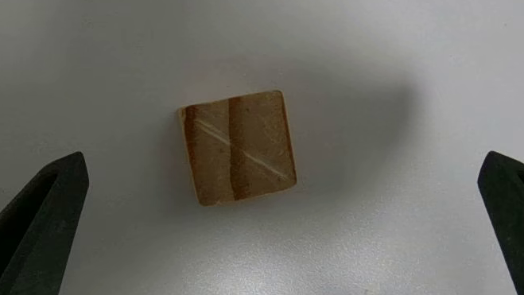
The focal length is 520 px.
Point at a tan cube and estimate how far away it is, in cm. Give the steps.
Location: (234, 126)
Opposite edges: (188, 158), (289, 138)
Span in pixels = sqrt((289 - 188)^2 + (158 - 138)^2) = 103 px
Actual span: about 2.8 cm
Depth = focal length * actual span / span in pixels = 520 * 2.8 / 103 = 14.1 cm
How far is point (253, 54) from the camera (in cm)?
15.5
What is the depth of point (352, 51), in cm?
16.1
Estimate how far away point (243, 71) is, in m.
0.15
